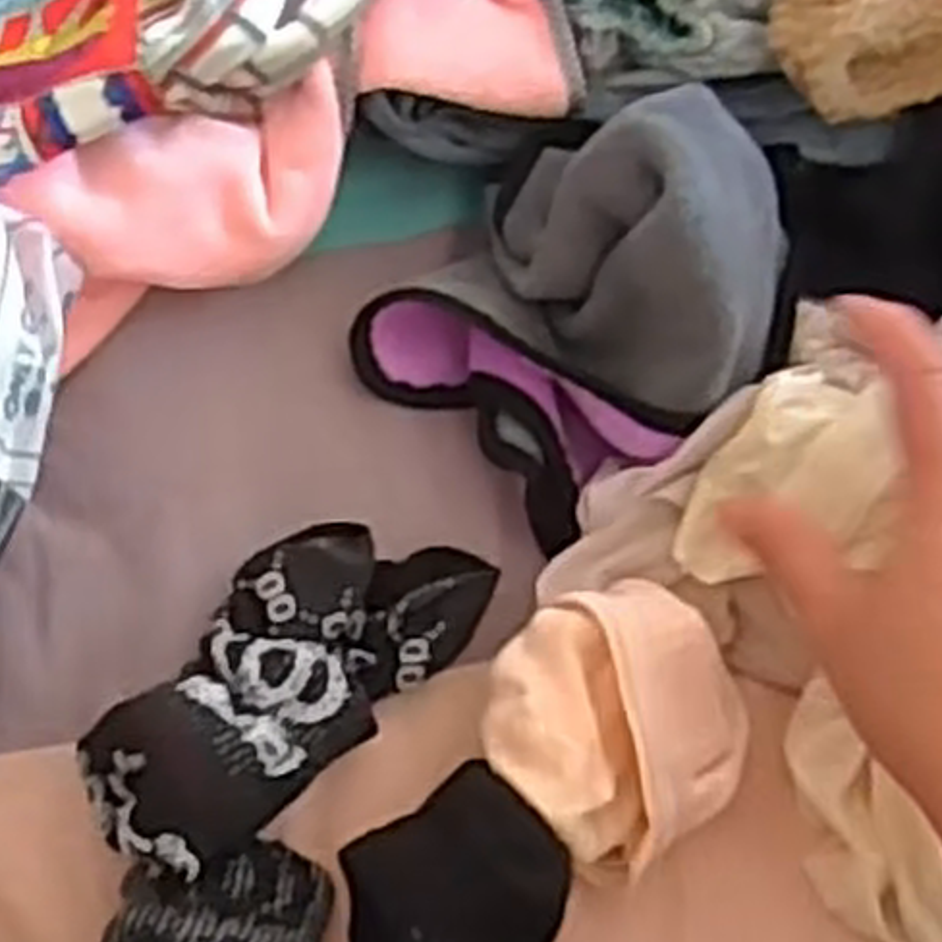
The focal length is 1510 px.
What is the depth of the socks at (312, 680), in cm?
50.4
